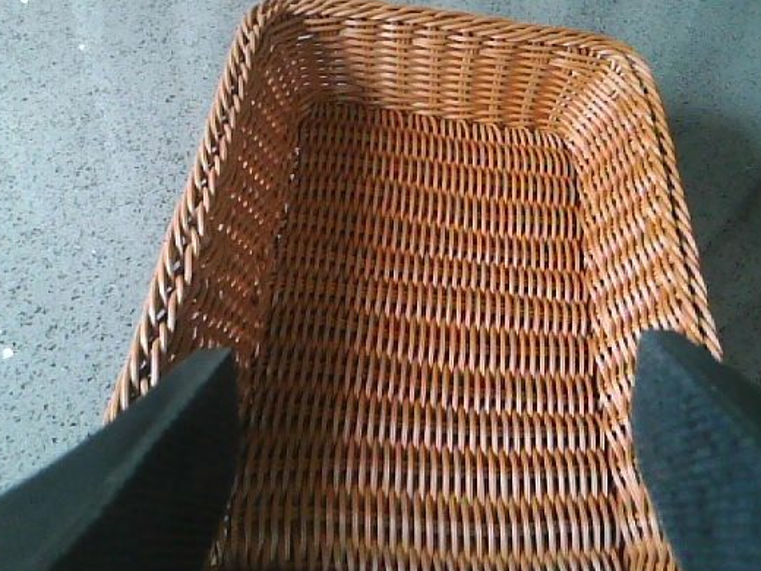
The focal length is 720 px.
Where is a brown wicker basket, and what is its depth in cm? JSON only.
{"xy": [429, 233], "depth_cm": 40.5}
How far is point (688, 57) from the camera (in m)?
0.571
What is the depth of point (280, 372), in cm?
33.9
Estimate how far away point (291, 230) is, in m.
0.390
